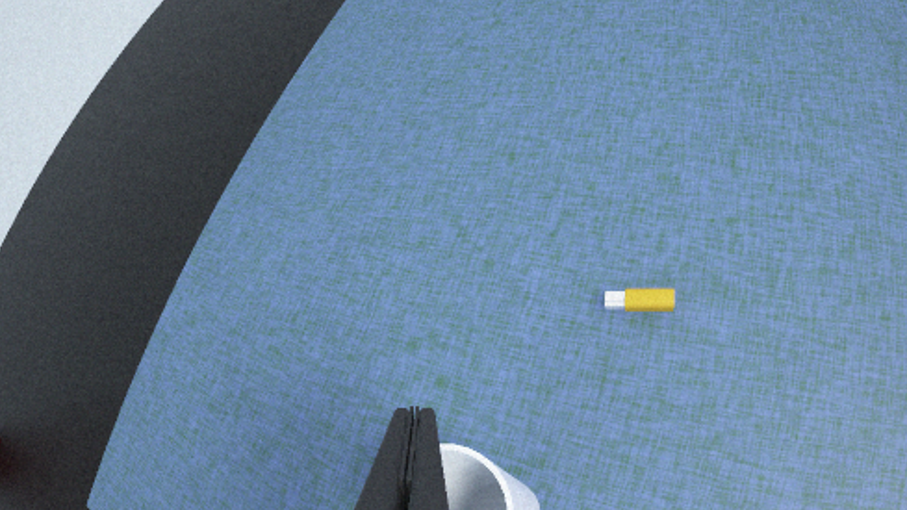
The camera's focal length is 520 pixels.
The gripper tips — how far from the plug?
24.5 centimeters
Would you say the spot at pixel 707,149 is left or right of the gripper?
Right
Relative to my gripper, is the spot at pixel 479,295 on the left or the right?
Right
